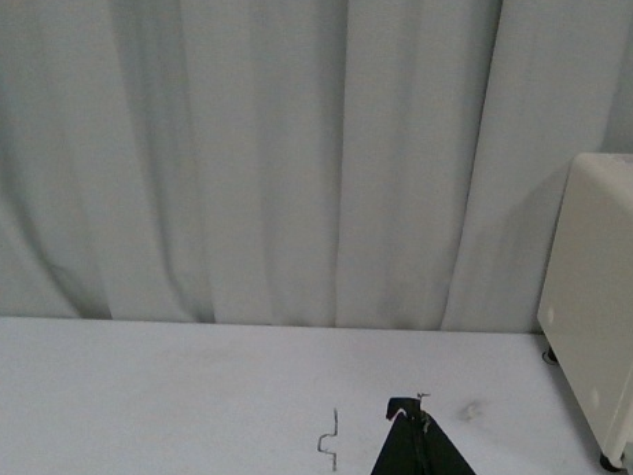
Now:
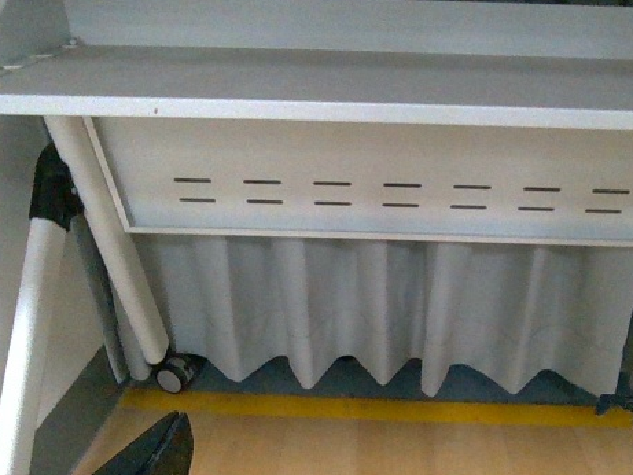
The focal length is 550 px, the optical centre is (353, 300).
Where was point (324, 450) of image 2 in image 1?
hidden
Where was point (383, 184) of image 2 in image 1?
hidden
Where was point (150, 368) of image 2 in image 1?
hidden
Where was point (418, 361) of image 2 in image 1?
hidden
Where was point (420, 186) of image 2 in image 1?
hidden
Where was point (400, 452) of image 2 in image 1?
hidden
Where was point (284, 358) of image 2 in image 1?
hidden
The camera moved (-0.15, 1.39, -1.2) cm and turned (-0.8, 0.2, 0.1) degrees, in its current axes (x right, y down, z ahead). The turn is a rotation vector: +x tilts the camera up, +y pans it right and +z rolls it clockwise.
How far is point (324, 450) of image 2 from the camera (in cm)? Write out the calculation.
Match in image 1: hidden, so can't triangulate
Estimated depth ~ 81.7 cm
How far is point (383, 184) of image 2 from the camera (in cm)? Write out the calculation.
Match in image 1: hidden, so can't triangulate
Estimated depth ~ 72.0 cm
